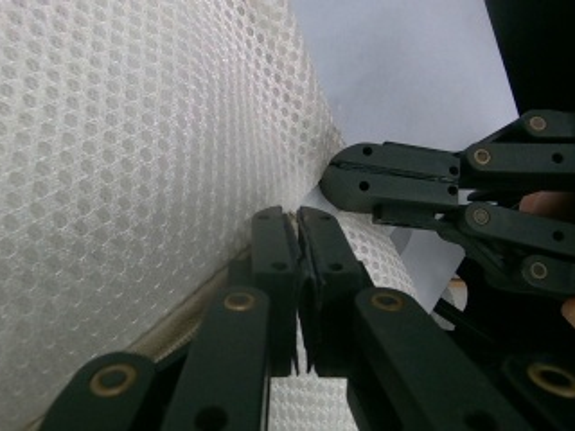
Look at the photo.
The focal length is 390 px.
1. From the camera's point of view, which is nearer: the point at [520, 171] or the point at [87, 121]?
point at [87, 121]
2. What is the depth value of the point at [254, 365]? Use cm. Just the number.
5.5
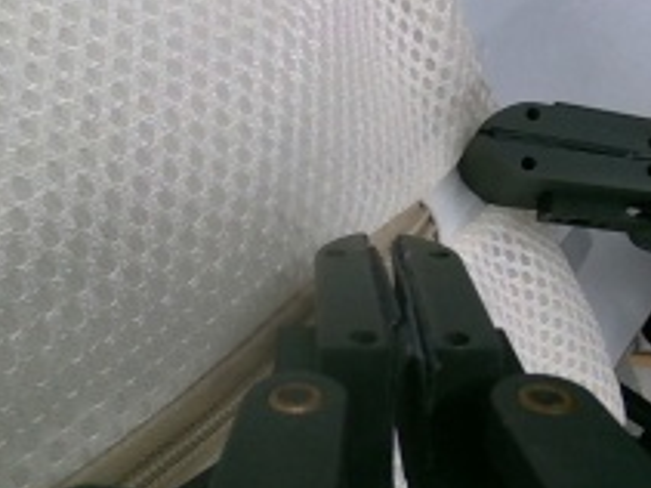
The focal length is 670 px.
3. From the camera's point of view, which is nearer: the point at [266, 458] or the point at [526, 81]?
point at [266, 458]
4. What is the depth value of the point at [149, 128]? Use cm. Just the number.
10.2
